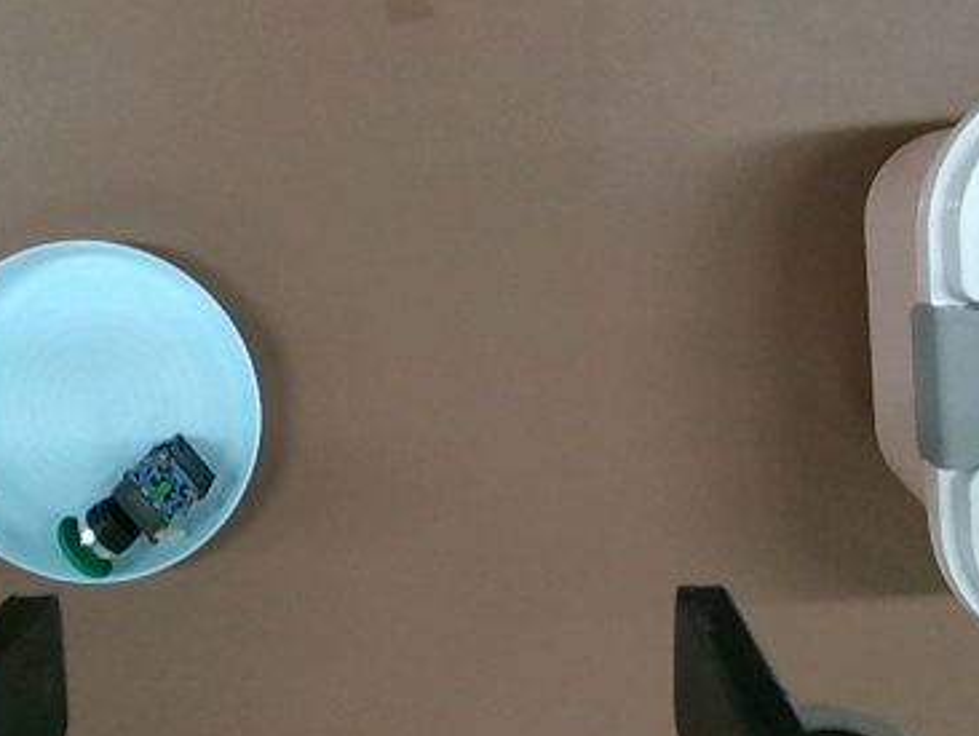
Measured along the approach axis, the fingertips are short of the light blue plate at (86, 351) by 15 in.
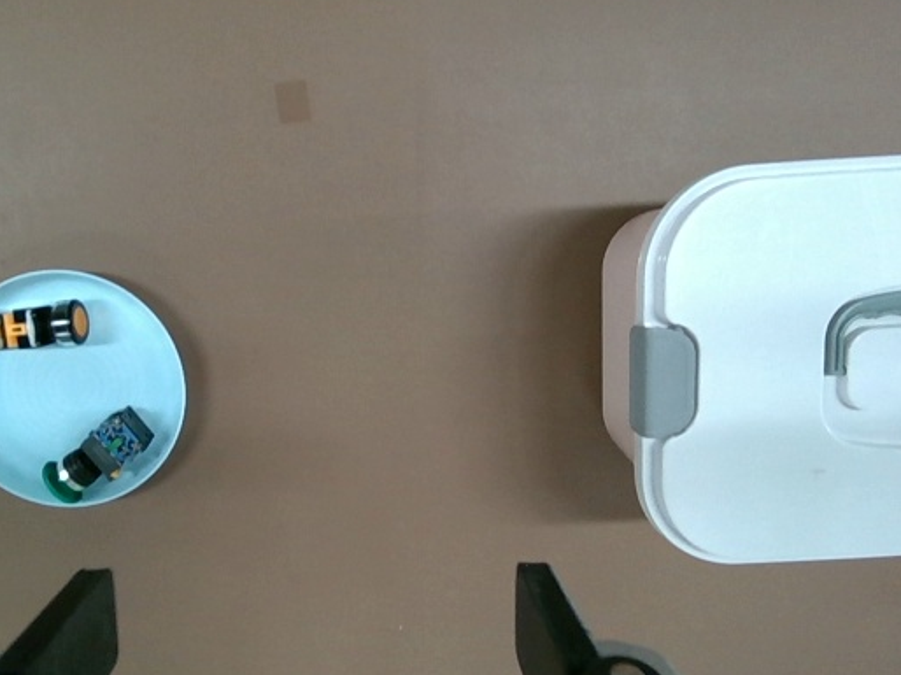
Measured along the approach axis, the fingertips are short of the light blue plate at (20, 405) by 14 in.
